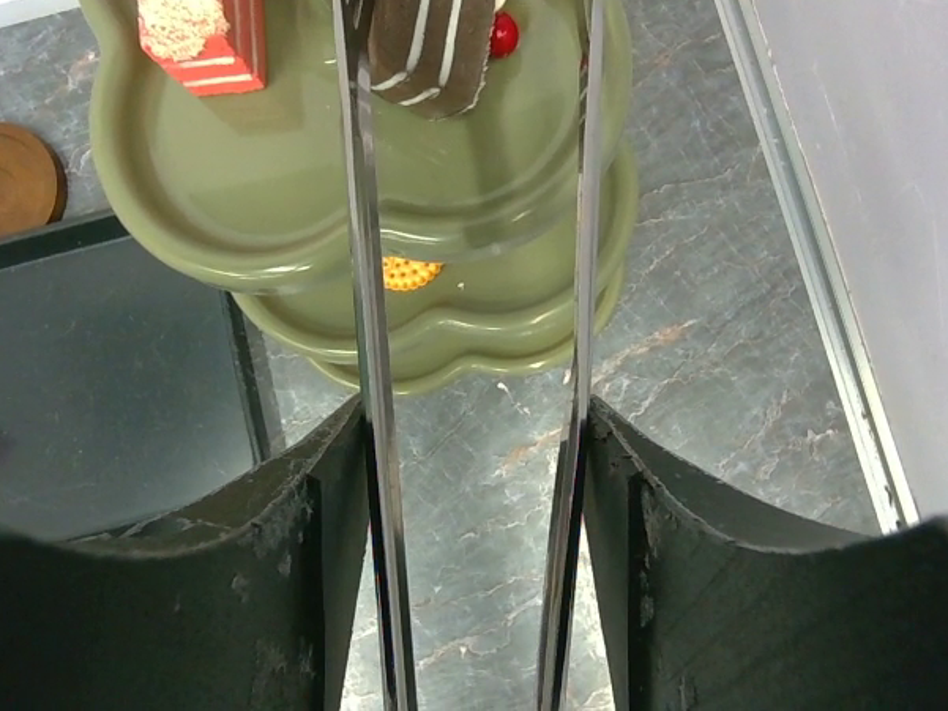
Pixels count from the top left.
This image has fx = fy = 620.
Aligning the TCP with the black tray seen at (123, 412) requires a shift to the left.
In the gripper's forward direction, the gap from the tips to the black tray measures 6.6 in.
